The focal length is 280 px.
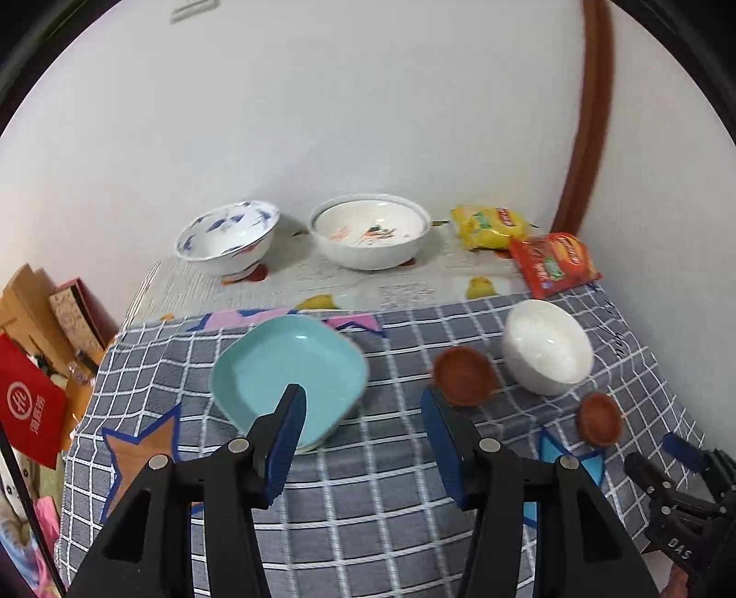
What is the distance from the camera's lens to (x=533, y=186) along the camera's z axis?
0.534 m

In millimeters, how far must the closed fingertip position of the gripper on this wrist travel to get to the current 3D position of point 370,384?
179

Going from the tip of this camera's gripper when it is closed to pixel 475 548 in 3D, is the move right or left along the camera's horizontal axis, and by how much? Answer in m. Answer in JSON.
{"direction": "right", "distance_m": 0.024}

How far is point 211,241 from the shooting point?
451mm

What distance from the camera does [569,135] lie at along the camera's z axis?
1.415 ft

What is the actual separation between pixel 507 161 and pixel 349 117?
0.349 m

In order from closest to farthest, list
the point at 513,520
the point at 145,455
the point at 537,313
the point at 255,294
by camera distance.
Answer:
the point at 513,520, the point at 145,455, the point at 537,313, the point at 255,294

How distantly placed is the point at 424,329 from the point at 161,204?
542 mm

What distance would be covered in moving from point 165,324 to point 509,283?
0.550 metres

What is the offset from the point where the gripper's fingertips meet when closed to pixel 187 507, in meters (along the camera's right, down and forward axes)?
(-0.051, 0.019, -0.074)

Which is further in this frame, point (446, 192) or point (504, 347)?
point (446, 192)

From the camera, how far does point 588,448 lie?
225mm

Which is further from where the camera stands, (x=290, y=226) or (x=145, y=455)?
(x=290, y=226)

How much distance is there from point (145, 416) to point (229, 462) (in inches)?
10.91

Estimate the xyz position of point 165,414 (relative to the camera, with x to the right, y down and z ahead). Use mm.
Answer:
(-225, 106, 251)

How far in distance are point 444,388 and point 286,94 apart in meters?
0.499

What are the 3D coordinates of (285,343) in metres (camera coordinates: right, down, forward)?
(-0.091, 0.027, 0.319)

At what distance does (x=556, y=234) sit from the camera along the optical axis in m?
0.418

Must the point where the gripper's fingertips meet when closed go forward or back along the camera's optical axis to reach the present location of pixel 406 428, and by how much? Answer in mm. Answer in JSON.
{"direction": "forward", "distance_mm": 130}

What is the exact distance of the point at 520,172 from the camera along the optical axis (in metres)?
0.507

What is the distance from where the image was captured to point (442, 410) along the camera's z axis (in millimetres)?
97

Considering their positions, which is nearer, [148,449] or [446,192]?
[148,449]

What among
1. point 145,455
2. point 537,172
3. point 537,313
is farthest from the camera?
point 537,172

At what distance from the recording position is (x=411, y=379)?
30.8cm

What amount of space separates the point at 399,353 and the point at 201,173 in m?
0.468

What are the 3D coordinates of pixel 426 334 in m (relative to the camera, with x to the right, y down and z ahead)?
(0.079, 0.018, 0.352)

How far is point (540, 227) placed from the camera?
62.1 cm
